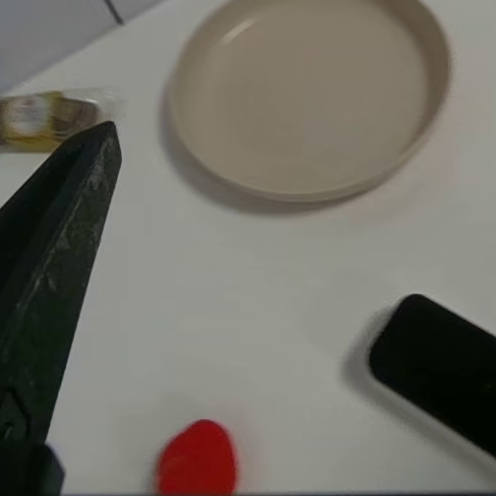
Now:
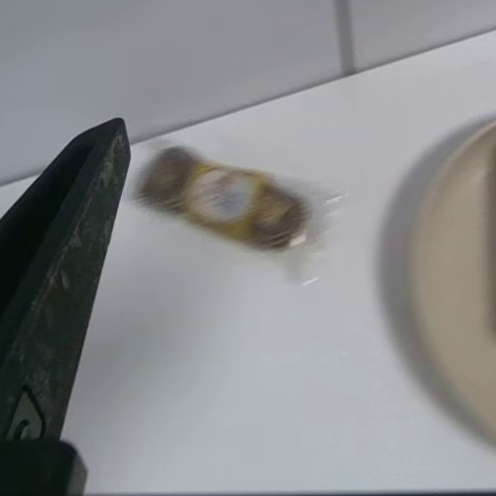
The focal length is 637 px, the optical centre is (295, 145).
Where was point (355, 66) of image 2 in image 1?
[120, 15]
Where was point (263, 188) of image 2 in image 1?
[58, 99]
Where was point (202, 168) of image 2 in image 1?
[9, 102]
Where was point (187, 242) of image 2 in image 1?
[8, 166]
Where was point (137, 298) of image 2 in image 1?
out of view
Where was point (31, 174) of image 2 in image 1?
out of view
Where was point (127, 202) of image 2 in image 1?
out of view
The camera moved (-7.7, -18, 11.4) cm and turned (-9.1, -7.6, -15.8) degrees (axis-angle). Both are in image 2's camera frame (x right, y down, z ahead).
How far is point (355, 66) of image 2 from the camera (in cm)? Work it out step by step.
Match in image 1: (120, 15)
Lens distortion: small
Without the rotation = (120, 15) rotated by (9.1, 7.6, 15.8) degrees = (258, -122)
Disparity in y = -122 - 66 = -188 px
Pixels from centre = -122 - 145 = -267 px
Depth = (focal length × move down - pixels from centre × move ahead) / disparity = (637 × (-18) - (-267) × 11.4) / (-188) = (-11466 - (-3043.8)) / (-188) = -8422.2 / (-188) = 44.8 cm
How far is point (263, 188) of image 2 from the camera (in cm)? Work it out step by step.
Match in image 1: (58, 99)
Lens distortion: small
Without the rotation = (58, 99) rotated by (9.1, 7.6, 15.8) degrees = (178, -52)
Disparity in y = -52 - 188 = -240 px
Pixels from centre = -52 - 145 = -197 px
Depth = (focal length × move down - pixels from centre × move ahead) / disparity = (637 × (-18) - (-197) × 11.4) / (-240) = (-11466 - (-2245.8)) / (-240) = -9220.2 / (-240) = 38.4 cm
